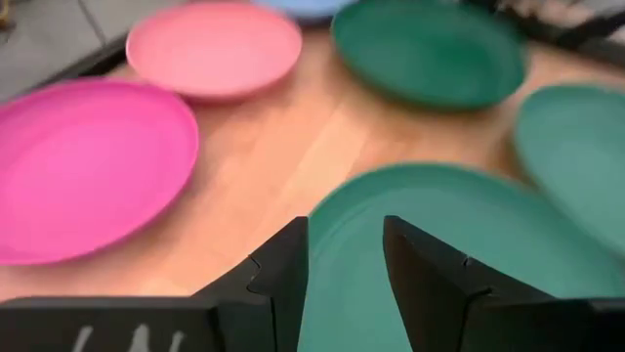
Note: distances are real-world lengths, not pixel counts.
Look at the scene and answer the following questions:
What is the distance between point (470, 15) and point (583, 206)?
0.320m

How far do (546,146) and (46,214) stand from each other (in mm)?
496

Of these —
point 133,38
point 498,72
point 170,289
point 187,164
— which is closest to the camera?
point 170,289

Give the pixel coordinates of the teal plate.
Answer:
(440, 235)

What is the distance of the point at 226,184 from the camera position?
0.285 meters

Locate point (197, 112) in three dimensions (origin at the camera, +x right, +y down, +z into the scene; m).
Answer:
(-0.125, -0.071, 0.335)

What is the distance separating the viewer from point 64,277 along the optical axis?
0.224 m

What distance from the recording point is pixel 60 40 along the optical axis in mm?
1829

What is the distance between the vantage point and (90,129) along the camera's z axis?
0.307 m

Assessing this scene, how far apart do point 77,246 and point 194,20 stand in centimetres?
32.1

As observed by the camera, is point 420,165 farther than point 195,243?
Yes

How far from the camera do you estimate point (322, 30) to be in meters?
0.461

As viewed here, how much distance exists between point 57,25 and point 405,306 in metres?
2.614

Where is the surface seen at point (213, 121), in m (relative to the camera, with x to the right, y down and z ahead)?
(-0.106, -0.061, 0.330)

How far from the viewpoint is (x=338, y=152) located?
1.052ft

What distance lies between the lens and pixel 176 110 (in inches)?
12.04

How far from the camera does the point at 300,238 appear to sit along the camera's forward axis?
0.282 feet

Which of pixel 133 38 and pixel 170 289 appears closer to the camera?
pixel 170 289
